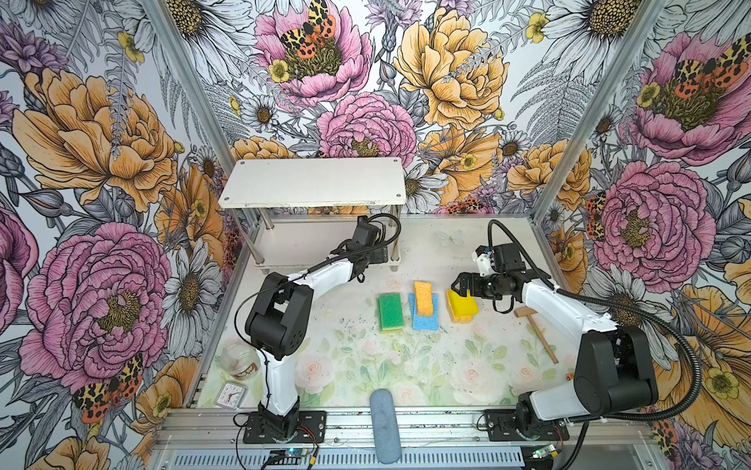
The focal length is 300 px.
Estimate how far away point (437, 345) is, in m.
0.90
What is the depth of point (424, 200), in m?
1.23
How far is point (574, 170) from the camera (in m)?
1.06
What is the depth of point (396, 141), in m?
1.03
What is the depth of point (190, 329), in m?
0.87
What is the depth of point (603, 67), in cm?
86.1
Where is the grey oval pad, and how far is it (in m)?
(386, 431), 0.714 m
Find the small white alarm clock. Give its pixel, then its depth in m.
(229, 395), 0.779 m
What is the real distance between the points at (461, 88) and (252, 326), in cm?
86.1
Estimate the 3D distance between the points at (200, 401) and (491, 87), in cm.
121.5
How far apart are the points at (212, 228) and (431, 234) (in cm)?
78.8
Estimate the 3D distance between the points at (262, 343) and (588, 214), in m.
1.04
